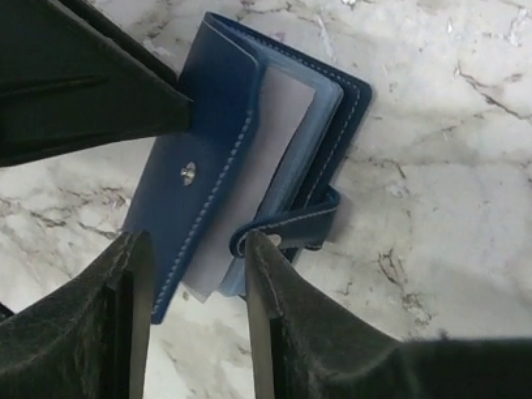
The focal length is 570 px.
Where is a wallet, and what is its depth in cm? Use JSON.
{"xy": [239, 175], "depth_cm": 20.1}
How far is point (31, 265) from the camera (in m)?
0.331
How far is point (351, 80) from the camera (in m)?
0.208
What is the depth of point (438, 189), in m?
0.197
